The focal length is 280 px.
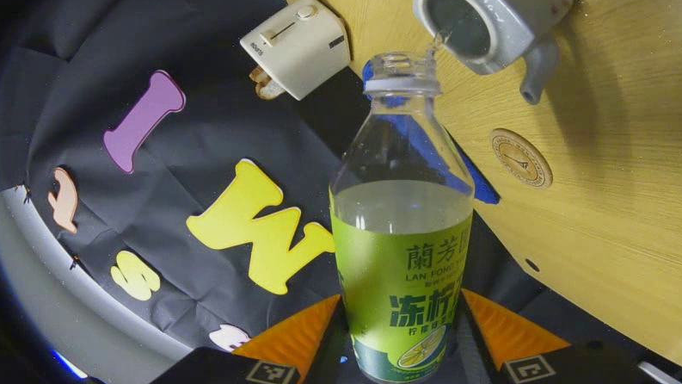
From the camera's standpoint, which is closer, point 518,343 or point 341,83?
point 518,343

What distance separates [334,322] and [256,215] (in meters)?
0.564

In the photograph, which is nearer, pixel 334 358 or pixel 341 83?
pixel 334 358

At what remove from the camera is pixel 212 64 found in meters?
0.547

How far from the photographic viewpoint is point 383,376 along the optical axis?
110mm

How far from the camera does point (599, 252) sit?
0.245m

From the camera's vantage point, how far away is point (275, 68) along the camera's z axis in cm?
35.3

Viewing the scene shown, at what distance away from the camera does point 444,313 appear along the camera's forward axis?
0.318 ft

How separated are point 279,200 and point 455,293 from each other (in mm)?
548

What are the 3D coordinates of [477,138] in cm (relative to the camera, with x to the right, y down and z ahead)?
(18.4, -8.4, 33.3)

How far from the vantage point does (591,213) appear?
218 mm

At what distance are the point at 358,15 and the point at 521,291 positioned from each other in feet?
3.030

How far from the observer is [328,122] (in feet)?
1.891

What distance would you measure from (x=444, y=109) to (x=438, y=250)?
0.333 metres

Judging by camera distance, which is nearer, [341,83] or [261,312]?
[341,83]

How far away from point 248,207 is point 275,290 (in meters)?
0.257

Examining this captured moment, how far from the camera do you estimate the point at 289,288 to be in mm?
683

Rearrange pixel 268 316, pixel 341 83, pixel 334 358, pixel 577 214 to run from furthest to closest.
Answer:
pixel 268 316 → pixel 341 83 → pixel 577 214 → pixel 334 358

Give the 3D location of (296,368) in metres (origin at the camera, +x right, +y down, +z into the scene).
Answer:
(-0.017, 0.062, 0.069)

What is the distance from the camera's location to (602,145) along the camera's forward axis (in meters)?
0.142

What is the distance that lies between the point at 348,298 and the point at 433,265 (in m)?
0.040

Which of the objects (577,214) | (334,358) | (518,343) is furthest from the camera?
(577,214)

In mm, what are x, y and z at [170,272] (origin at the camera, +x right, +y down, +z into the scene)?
(-542, 278, 702)
